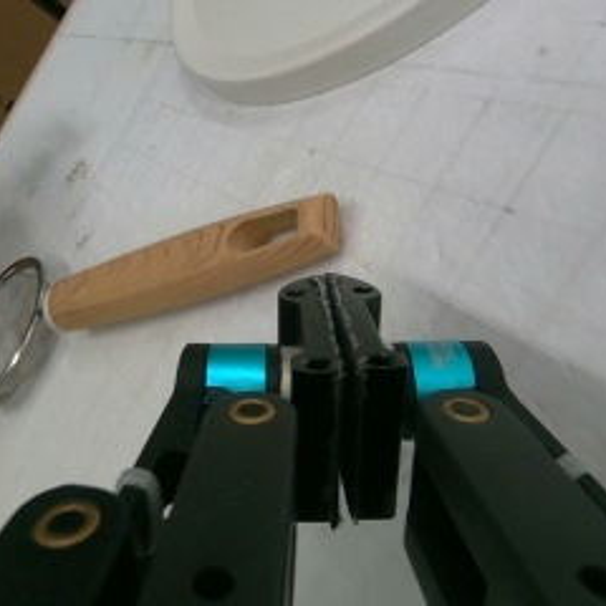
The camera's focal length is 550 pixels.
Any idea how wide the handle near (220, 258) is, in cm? Roughly 2.1 centimeters
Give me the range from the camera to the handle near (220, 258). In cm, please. Roughly 15.1 centimeters
